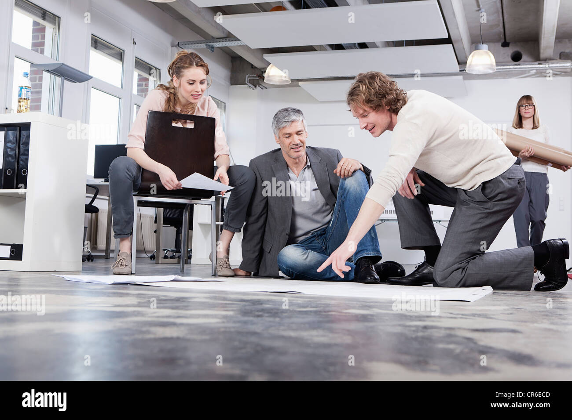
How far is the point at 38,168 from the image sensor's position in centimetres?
250

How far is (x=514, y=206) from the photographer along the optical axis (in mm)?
1934

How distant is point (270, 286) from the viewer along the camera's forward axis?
1.61m

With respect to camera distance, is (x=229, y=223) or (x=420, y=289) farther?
(x=229, y=223)

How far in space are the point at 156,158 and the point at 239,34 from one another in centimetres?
406

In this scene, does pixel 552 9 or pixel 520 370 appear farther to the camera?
pixel 552 9

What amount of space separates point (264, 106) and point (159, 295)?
8276 millimetres

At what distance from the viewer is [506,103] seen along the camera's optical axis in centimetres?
792

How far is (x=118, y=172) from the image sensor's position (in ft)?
7.59

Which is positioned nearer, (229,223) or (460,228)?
(460,228)

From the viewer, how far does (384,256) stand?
25.8 ft

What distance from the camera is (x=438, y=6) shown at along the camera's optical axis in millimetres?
5266

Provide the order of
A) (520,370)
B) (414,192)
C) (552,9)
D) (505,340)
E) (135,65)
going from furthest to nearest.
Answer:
(135,65)
(552,9)
(414,192)
(505,340)
(520,370)

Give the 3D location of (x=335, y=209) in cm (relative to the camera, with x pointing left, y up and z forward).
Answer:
(-21, 0, 224)

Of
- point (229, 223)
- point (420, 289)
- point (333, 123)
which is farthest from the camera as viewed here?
point (333, 123)

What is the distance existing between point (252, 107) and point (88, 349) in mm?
8798

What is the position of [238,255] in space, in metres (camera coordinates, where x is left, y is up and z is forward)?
(0.44, -0.42, 4.83)

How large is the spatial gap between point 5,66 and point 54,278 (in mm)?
3810

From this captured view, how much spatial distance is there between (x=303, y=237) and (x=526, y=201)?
103 inches

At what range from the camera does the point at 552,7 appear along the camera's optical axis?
18.6 ft

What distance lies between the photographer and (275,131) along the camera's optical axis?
7.87 ft

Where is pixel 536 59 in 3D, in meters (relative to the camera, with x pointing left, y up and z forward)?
(-3.67, 2.21, 7.68)
